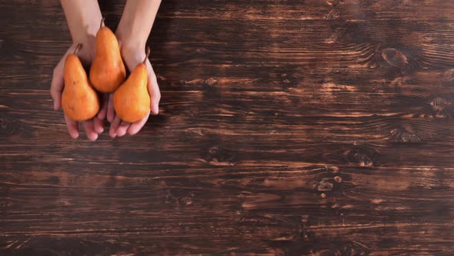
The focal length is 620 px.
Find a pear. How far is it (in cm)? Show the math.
Position in the image: (78, 91)
Opposite edges: (77, 45), (83, 120)
Size in the image = sqrt((83 - 77)^2 + (120 - 45)^2) = 75 px
Physical size ≈ 12.0 cm
Distance = focal length * physical size / size in the image = 620 * 12.0 / 75 = 99.2 cm
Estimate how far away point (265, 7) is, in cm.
115.7
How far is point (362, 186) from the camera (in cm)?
107.4
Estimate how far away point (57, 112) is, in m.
1.077
